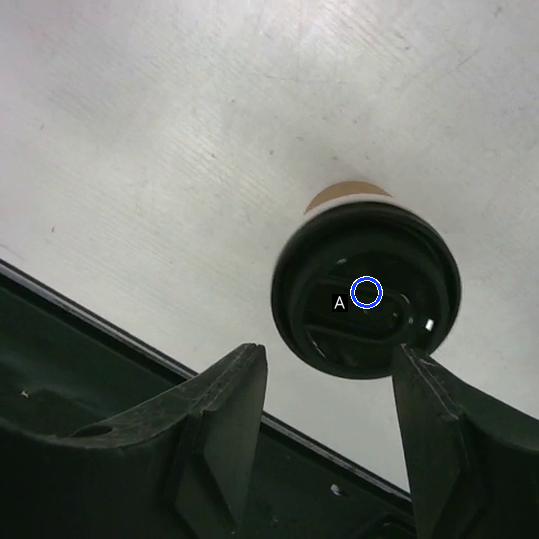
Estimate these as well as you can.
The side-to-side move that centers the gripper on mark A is 0.019 m right.
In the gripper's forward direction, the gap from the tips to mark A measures 0.034 m.
